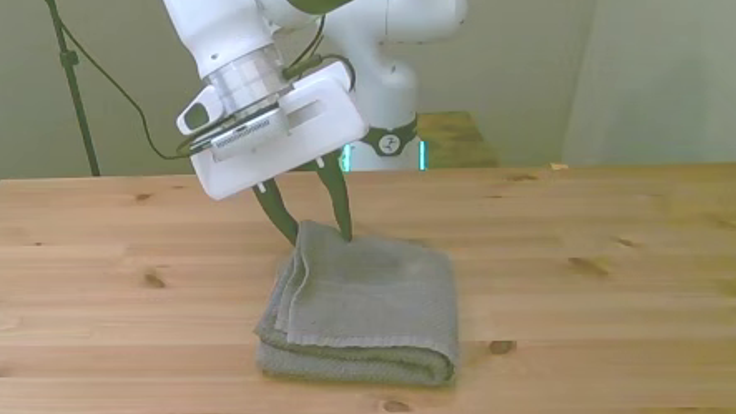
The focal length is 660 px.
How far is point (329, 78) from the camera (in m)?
0.654
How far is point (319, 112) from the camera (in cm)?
66.8
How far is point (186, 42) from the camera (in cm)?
66.9
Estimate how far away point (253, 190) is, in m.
0.730
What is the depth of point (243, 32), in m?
0.656
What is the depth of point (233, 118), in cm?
70.1
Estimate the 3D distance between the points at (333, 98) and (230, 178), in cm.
14.9
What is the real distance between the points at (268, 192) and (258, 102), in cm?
10.3
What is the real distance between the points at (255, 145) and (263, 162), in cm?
2.0
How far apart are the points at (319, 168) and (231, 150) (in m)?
0.100
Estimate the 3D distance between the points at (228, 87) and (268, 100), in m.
0.044
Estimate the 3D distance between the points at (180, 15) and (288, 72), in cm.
12.1
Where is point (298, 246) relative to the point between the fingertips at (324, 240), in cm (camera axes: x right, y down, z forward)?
-3.0, 0.8, 0.5
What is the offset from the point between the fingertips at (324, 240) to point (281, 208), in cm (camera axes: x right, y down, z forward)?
-4.8, -3.5, 0.1
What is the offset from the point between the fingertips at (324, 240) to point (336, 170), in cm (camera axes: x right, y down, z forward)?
1.1, -7.6, -3.3
